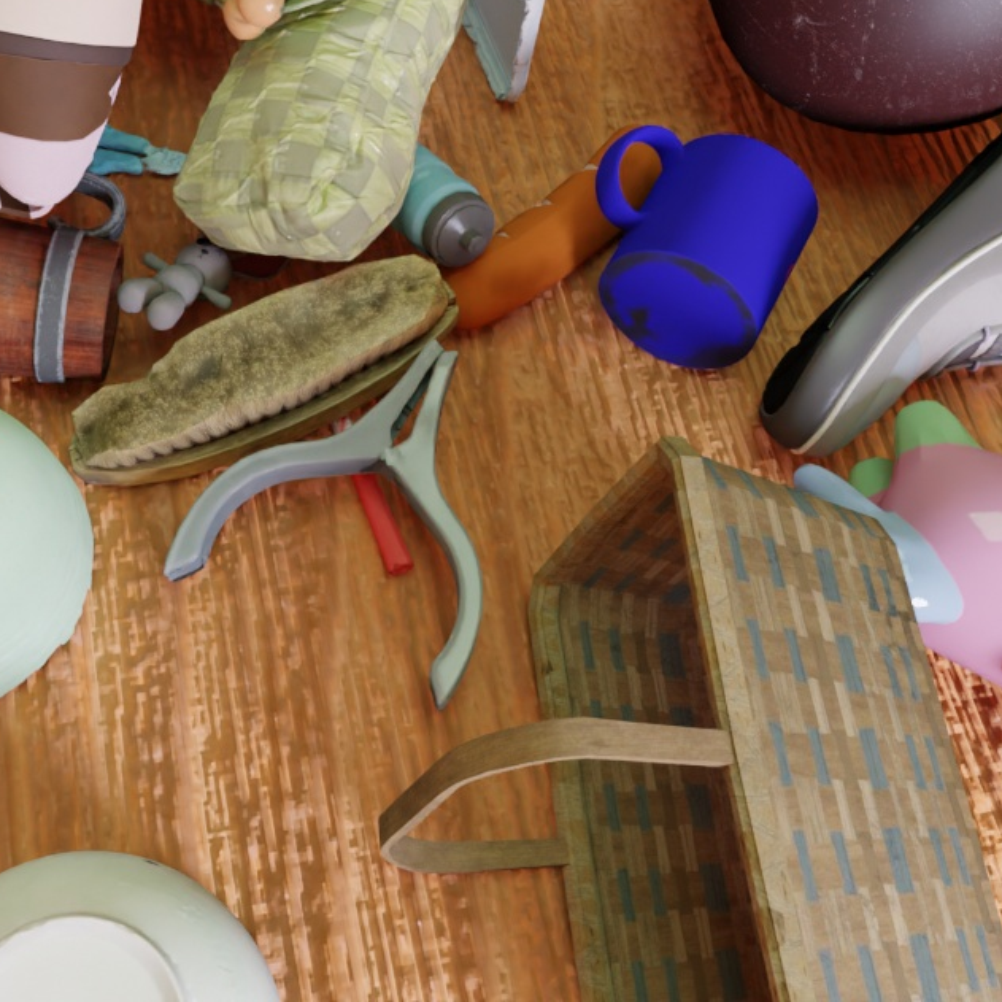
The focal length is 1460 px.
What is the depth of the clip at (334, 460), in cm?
64.2
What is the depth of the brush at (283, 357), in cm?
67.2
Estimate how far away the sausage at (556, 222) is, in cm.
73.8
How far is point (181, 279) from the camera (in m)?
0.686
